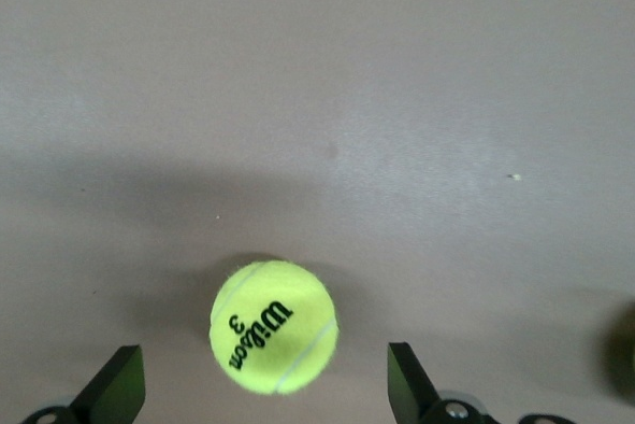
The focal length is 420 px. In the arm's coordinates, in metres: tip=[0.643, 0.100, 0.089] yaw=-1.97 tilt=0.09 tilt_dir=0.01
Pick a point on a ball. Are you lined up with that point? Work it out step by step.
Ball: at (273, 318)
Where the gripper would land: (271, 331)
Error right in the image ~ 0.001 m
Error up in the image ~ 0.006 m
Image right, in the arm's axes = (cos(yaw), sin(yaw)) = (cos(-1.97), sin(-1.97)) = (-0.389, -0.921)
Image up, in the arm's axes = (-sin(yaw), cos(yaw)) = (0.921, -0.389)
Move = error right * image right + error up * image up = 0.001 * (-0.389, -0.921) + 0.006 * (0.921, -0.389) = (0.005, -0.003) m
Target = tip + move = (0.643, 0.100) + (0.005, -0.003) = (0.648, 0.097) m
Distance to move = sqrt(0.005**2 + (-0.003)**2) = 0.006 m
Lined up (within 0.02 m)? 0.006 < 0.02, so yes
